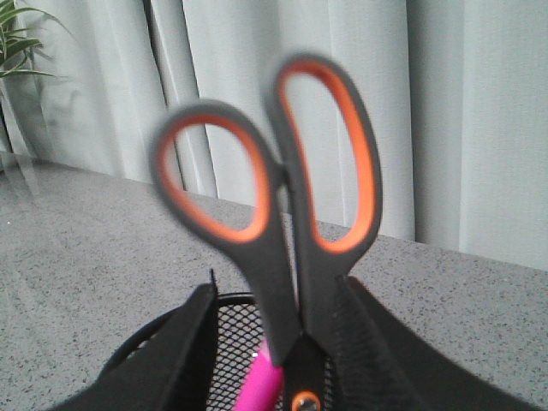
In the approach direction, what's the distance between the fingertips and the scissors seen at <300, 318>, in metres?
0.012 m.
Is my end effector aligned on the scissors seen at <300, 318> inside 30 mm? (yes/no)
Yes.
